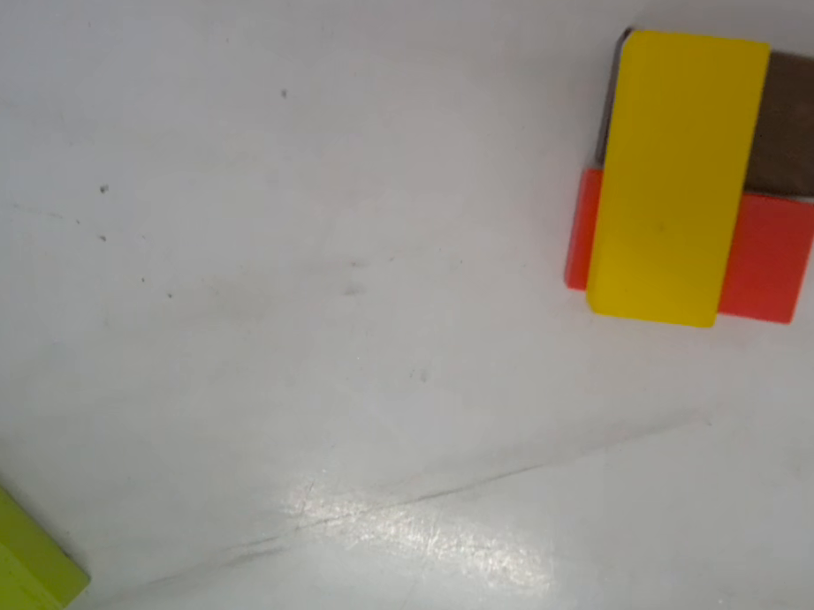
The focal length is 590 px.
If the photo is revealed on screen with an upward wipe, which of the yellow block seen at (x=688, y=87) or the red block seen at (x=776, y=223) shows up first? the red block
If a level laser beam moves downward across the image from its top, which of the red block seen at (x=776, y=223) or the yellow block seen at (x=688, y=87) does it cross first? the yellow block
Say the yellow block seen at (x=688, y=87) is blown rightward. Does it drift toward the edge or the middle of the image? the edge
